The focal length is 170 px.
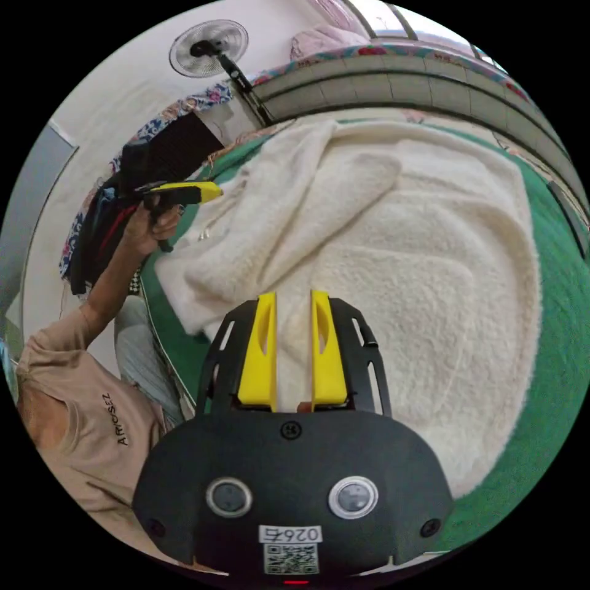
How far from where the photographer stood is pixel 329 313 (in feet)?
0.320

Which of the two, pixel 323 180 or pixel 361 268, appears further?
pixel 323 180

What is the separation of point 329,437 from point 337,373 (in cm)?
2.9

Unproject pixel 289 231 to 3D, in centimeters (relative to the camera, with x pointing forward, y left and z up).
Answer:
(25.4, 1.0, 10.5)

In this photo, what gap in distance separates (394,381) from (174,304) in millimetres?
335

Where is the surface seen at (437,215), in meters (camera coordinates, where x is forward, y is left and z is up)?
(0.147, -0.167, 0.099)

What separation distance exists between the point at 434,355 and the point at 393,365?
3.8 centimetres

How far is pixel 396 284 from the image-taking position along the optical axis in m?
0.154

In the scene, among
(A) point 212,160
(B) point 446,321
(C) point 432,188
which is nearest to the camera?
(B) point 446,321

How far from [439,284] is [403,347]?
70 mm

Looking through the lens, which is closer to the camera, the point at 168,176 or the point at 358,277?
the point at 358,277

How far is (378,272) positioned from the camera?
6.61 inches

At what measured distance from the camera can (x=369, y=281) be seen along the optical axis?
0.170 meters

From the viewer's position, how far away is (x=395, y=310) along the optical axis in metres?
0.148

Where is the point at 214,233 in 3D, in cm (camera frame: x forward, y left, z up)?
(35.0, 18.3, 14.8)

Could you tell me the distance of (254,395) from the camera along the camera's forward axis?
0.200 ft

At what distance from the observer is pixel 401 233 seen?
0.544 feet

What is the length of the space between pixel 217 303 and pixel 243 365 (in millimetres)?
200

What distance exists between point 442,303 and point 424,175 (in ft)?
0.674

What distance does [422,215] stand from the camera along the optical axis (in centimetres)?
15.7

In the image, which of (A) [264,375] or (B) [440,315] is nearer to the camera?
(A) [264,375]

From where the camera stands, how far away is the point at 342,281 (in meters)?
0.186

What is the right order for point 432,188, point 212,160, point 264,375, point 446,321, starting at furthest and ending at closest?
point 212,160, point 432,188, point 446,321, point 264,375
